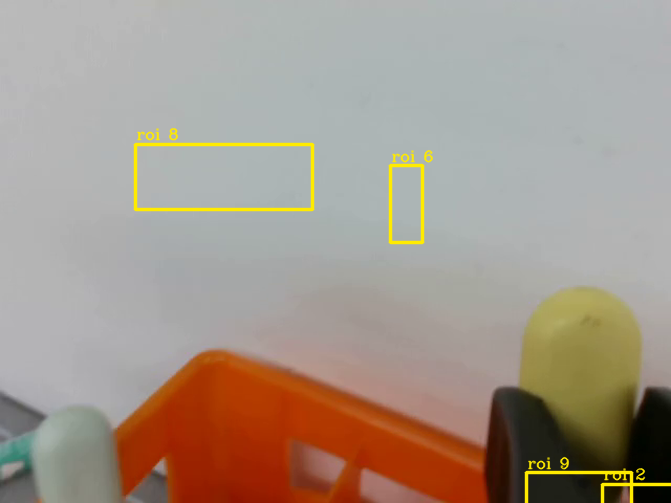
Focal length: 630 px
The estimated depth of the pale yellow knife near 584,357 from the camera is 11.5 cm.
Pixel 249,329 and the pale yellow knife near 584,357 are 17.3 cm apart.
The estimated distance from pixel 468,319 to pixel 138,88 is 14.5 cm.
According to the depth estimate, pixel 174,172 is 24.5 cm from the camera.
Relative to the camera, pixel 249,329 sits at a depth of 26.8 cm.
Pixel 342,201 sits 21.9 cm from the camera.
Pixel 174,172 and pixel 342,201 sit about 7.0 cm from each other.
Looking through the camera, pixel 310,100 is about 20.6 cm away.
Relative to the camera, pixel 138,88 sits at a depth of 23.4 cm.
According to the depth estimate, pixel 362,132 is 20.3 cm from the camera.
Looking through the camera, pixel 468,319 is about 21.9 cm away.
